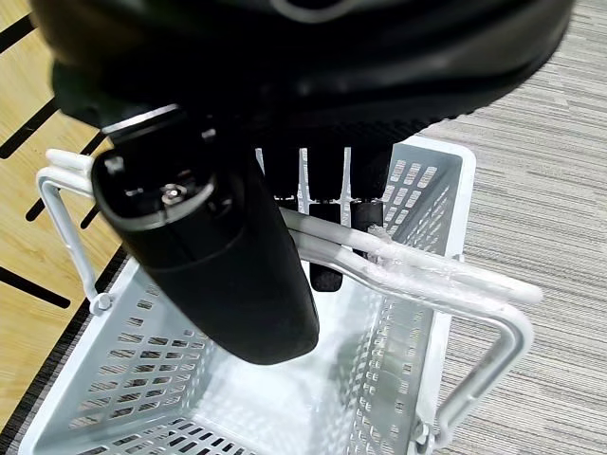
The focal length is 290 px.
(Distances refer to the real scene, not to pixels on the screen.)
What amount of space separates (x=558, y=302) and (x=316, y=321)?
753 millimetres

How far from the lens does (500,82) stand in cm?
5.2

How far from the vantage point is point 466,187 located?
26.1 centimetres

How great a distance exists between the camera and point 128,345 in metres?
0.26

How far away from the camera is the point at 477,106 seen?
6.0 cm

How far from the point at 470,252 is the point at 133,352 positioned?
694mm

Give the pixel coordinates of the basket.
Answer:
(417,190)

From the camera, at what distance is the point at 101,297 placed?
0.23 m

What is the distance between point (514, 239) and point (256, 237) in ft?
2.69

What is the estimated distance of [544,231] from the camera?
0.70 metres

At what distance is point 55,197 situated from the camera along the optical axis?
0.562 ft

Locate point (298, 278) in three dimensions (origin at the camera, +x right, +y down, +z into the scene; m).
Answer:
(-0.001, 0.012, 0.080)

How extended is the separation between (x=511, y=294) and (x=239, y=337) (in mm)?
89

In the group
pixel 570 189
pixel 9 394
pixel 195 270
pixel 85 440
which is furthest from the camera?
pixel 570 189

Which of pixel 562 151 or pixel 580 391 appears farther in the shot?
pixel 562 151

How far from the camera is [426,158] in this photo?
311 millimetres

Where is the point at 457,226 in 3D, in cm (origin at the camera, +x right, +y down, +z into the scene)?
(13.2, -0.9, 24.5)

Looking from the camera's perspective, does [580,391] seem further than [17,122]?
Yes
